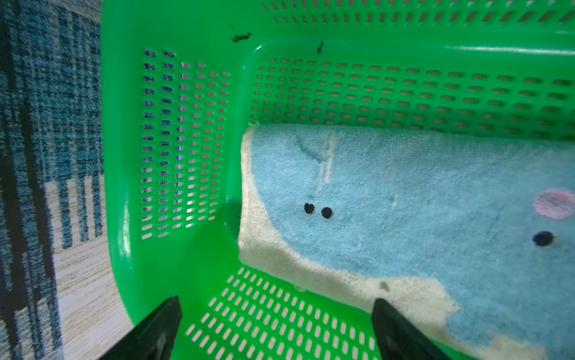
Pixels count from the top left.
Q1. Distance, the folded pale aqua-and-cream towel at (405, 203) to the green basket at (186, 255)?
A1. Around 17.9 cm.

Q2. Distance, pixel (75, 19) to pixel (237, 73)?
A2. Around 15.0 cm.

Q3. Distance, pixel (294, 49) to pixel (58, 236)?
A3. Around 27.9 cm.

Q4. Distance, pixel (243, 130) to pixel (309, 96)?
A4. Around 6.9 cm.

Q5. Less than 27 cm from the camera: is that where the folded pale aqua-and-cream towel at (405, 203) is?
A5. Yes.

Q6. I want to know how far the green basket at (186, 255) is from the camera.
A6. Around 18.0 cm.

